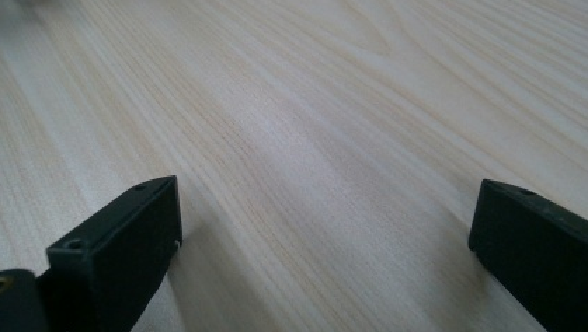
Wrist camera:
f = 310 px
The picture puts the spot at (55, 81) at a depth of 0.13 m.
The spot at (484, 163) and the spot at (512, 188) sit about 0.04 m from each other.
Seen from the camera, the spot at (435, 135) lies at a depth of 0.12 m.
